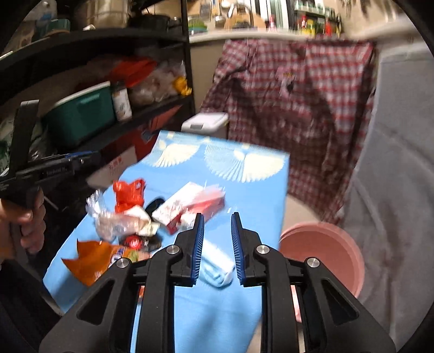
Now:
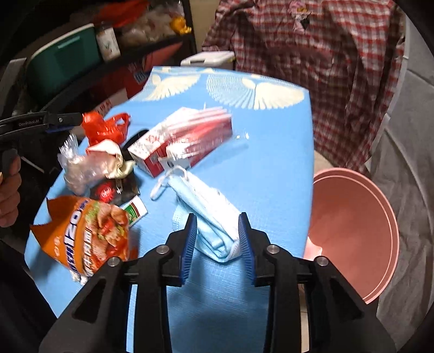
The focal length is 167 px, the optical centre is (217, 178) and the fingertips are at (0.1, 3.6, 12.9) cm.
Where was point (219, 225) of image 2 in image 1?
[217, 266]
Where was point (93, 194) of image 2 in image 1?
[122, 242]
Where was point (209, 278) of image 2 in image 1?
[210, 297]
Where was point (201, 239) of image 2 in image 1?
[205, 272]
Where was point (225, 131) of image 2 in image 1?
[220, 204]
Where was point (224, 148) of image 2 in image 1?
[219, 215]
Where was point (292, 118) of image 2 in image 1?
[270, 187]
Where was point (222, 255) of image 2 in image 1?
[219, 282]
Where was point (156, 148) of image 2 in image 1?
[174, 217]
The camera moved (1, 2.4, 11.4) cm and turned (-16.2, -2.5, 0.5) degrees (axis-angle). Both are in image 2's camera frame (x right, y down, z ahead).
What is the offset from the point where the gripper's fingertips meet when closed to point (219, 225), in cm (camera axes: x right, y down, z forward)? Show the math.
In image 1: (217, 266)
Lens distortion: too large to triangulate
Depth ≈ 12.8 cm
Right of the camera = (x - centre x) * depth / focal length = (219 - 217) * 12.8 / 167 = 0.2 cm
Down from the camera = (y - centre y) * depth / focal length = (225 - 178) * 12.8 / 167 = 3.6 cm
Offset = (right, down, depth) - fingertips = (0.2, 3.6, 12.8) - (0.1, 3.6, 12.9) = (0.1, 0.0, -0.1) cm
Would the fingertips close on that exact spot? yes
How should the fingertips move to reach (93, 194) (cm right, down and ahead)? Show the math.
In image 1: (122, 242)
Lens distortion: too large to triangulate
Depth ≈ 20.3 cm
Right of the camera ≈ -18.9 cm
Down from the camera ≈ 2.5 cm
Offset = (right, down, depth) - fingertips = (-18.9, 2.5, 20.3) - (0.1, 3.6, 12.9) = (-19.0, -1.1, 7.4) cm
Would the fingertips close on that exact spot? no
